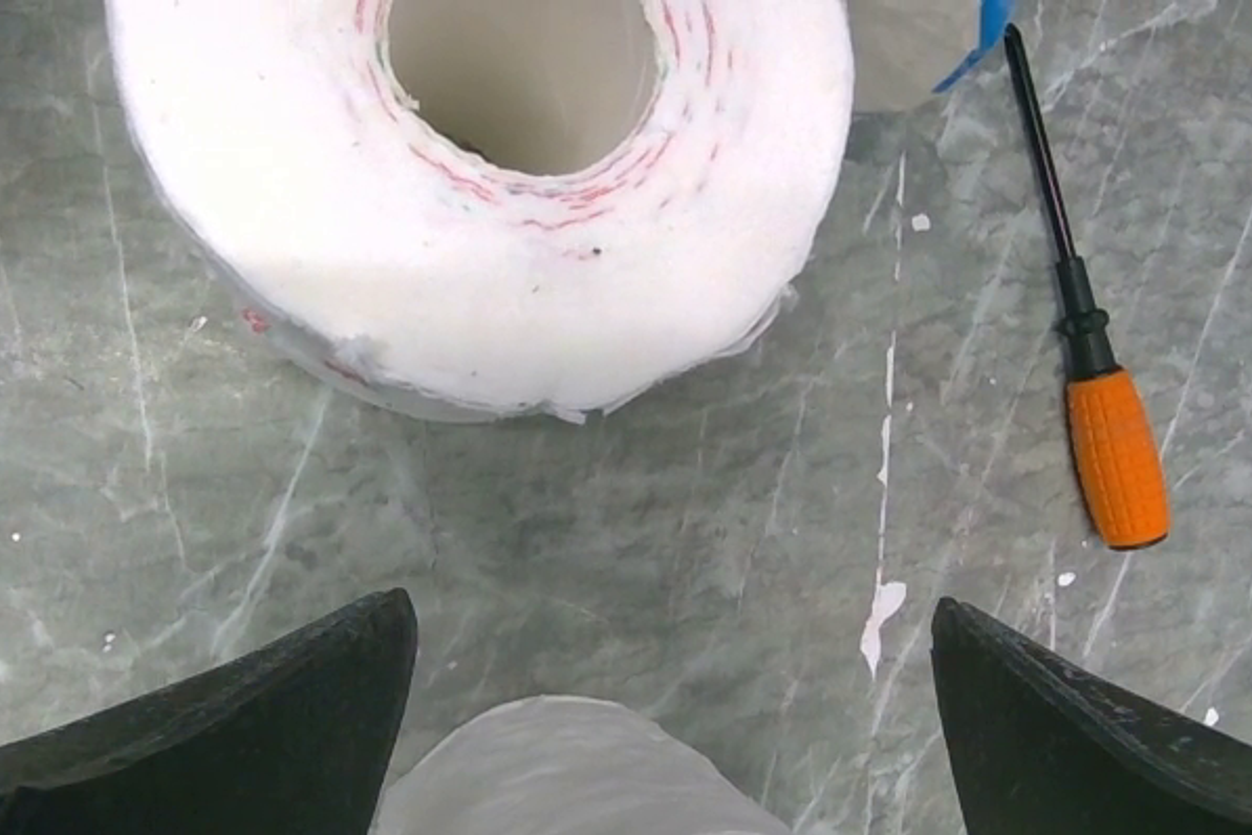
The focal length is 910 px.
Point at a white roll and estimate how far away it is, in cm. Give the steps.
Pixel: (502, 282)
Endpoints: (175, 208), (825, 208)
Span in pixels = 825 - 175 = 650 px
Physical span ≈ 9.8 cm
Distance = focal length * physical span / span in pixels = 910 * 9.8 / 650 = 13.7 cm
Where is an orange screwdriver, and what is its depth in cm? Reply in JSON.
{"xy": [1106, 418], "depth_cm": 31.6}
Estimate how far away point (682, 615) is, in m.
0.28
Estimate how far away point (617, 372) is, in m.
0.14
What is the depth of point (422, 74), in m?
0.13
